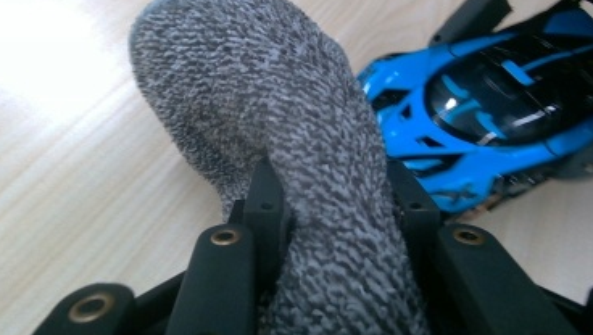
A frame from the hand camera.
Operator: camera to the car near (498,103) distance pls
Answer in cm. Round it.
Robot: 13 cm
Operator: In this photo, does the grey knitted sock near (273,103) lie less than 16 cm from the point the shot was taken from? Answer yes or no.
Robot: Yes
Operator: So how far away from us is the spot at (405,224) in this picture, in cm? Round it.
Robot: 7 cm
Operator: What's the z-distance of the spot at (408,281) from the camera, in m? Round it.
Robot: 0.07 m
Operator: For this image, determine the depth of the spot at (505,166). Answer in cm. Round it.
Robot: 12 cm
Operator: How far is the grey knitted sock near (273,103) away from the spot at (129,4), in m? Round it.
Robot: 0.22 m
